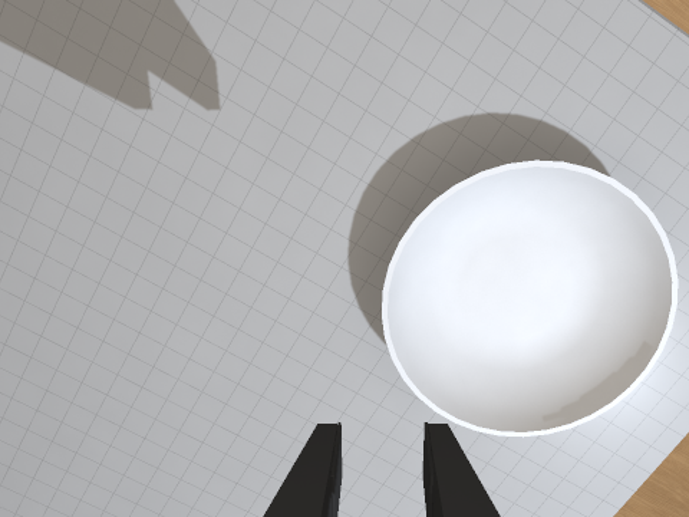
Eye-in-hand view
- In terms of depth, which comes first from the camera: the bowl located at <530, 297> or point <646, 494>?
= bowl located at <530, 297>
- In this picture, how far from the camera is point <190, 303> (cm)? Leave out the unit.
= 32.0
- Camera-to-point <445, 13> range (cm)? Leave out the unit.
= 26.4
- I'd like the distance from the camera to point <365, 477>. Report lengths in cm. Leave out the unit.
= 34.6
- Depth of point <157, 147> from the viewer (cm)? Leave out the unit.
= 29.5
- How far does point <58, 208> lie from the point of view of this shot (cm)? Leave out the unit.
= 30.9
